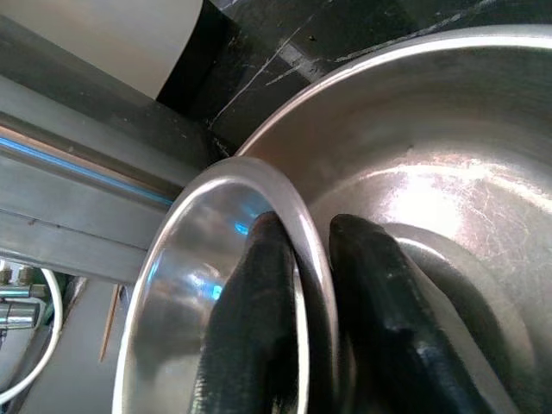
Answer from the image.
Question: how far apart point [158, 357] and the larger bowl seen at [448, 128]
Answer in metres.
Answer: 0.142

Question: Need depth of the larger bowl seen at [448, 128] from the camera. Answer in metres.
Answer: 0.112

Question: Point [530, 210] vs point [158, 357], which is nearer the lens?
Answer: point [530, 210]

Question: What's the camera's distance to point [492, 53]? Answer in metres.
Answer: 0.085

Question: Is the gap between the camera and point [204, 95] smaller than 0.2m?
Answer: no

Question: ok so point [472, 271] and point [447, 304], which one is further away from the camera in this shot
Answer: point [472, 271]

Question: camera to point [536, 160] distance pls
Answer in metres.
Answer: 0.095

Question: Give the 3D distance separating point [204, 95] and point [536, 160]. Answer in metres.
Answer: 0.278

